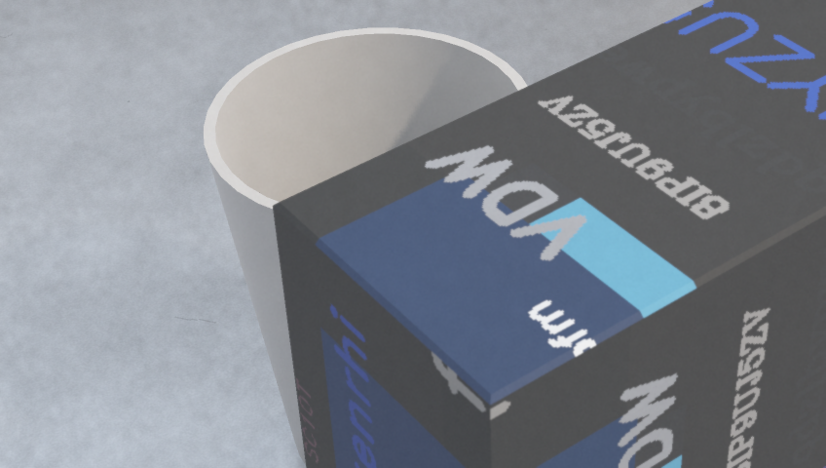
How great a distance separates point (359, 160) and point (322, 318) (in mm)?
218

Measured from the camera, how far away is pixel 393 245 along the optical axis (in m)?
0.23

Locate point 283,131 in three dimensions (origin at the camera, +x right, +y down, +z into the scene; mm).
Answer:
(-35, -28, 444)

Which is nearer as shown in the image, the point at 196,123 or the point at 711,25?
the point at 711,25

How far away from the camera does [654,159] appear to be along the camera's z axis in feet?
0.81

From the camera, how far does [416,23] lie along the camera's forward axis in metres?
0.65

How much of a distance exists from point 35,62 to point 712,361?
45.6 cm

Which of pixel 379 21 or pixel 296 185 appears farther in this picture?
pixel 379 21

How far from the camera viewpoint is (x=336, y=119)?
45.1 cm

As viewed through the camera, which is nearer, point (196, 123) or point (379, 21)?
point (196, 123)

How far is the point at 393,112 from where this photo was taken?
452mm

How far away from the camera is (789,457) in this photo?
0.27 metres

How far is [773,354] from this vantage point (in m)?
0.25

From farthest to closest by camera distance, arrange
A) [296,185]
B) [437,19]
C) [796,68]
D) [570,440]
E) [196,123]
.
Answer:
[437,19] > [196,123] > [296,185] > [796,68] > [570,440]

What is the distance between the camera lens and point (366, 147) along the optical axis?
18.03 inches

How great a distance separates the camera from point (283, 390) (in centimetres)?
44.6

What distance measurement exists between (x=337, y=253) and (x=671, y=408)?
54 millimetres

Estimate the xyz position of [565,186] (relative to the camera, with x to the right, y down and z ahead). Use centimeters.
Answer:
(2.3, -0.7, 24.1)

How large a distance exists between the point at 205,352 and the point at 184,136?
0.12 metres

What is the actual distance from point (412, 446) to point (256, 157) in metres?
0.21

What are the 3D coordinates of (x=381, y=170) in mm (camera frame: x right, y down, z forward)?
(-5, -10, 246)

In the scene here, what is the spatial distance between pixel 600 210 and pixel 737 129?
0.097 ft

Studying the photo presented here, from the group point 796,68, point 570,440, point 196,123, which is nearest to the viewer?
point 570,440
